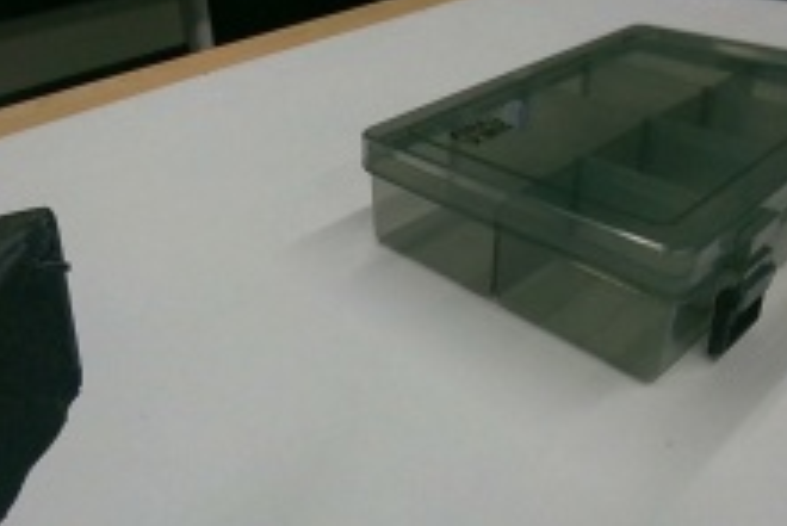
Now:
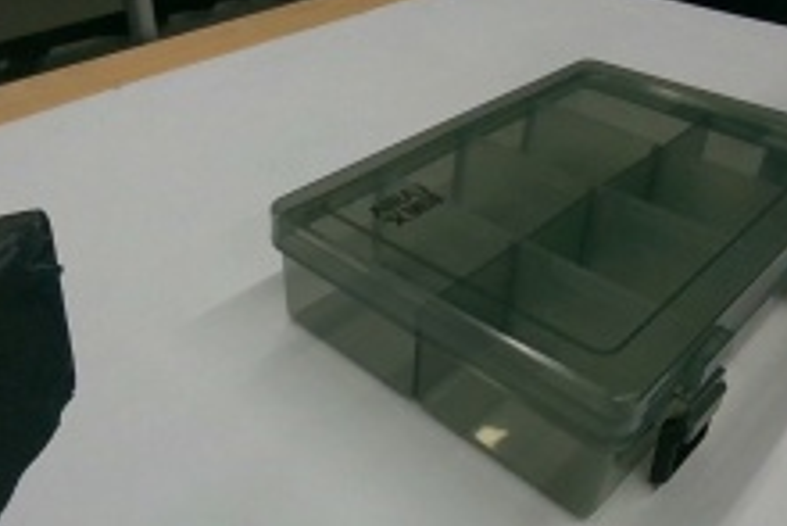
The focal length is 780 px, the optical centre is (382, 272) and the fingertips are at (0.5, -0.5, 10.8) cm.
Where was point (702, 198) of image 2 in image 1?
[748, 123]
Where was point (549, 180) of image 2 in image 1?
[608, 114]
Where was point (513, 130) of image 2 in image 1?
[572, 82]
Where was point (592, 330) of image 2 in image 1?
[651, 211]
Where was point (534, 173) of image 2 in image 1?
[595, 109]
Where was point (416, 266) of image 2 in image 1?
[496, 173]
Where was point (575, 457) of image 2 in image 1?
[641, 334]
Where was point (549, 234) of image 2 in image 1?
[610, 152]
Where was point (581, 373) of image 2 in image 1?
[643, 236]
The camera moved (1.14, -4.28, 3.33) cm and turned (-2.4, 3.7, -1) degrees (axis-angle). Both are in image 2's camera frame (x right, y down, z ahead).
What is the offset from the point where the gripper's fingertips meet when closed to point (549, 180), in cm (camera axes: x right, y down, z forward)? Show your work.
In image 1: (608, 114)
Lens distortion: small
With the camera's turn undone = (608, 114) rotated by (2.4, -3.7, 1) degrees = (559, 86)
Parallax in y = 86 - 180 = -94 px
Pixels from centre = 86 - 272 = -186 px
Depth = (focal length · move down - pixels from centre · move ahead) / parallax = (780 · (-4.28) - (-186) · 3.33) / (-94) = (-3338.4 - (-619.38)) / (-94) = -2719.02 / (-94) = 28.9 cm
Right of the camera = (x - centre x) · depth / focal length = (549 - 382) · 28.9 / 780 = 6.2 cm
Down from the camera = (y - centre y) · depth / focal length = (180 - 272) · 28.9 / 780 = -3.4 cm
From the fingertips = (right, down, depth) - fingertips = (6.2, -3.4, 28.9) - (0.5, -0.5, 10.8) = (5.7, -2.9, 18.1) cm
Is that point where the fingertips would close? no
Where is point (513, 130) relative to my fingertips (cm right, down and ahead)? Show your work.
In image 1: (572, 82)
Lens distortion: small
With the camera's turn undone = (572, 82) rotated by (2.4, -3.7, 1) degrees = (525, 53)
Parallax in y = 53 - 130 = -77 px
Pixels from centre = 53 - 272 = -219 px
Depth = (focal length · move down - pixels from centre · move ahead) / parallax = (780 · (-4.28) - (-219) · 3.33) / (-77) = (-3338.4 - (-729.27)) / (-77) = -2609.13 / (-77) = 33.9 cm
Right of the camera = (x - centre x) · depth / focal length = (513 - 382) · 33.9 / 780 = 5.7 cm
Down from the camera = (y - centre y) · depth / focal length = (130 - 272) · 33.9 / 780 = -6.2 cm
From the fingertips = (right, down, depth) - fingertips = (5.7, -6.2, 33.9) - (0.5, -0.5, 10.8) = (5.2, -5.7, 23.1) cm
Is that point where the fingertips would close? no
